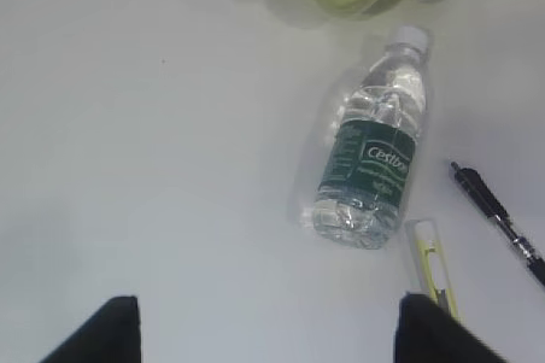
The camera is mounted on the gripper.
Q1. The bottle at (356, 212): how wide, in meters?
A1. 0.057 meters.

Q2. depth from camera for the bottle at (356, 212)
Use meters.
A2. 0.419 meters.

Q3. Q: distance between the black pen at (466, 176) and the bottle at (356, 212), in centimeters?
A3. 10.7 centimeters.

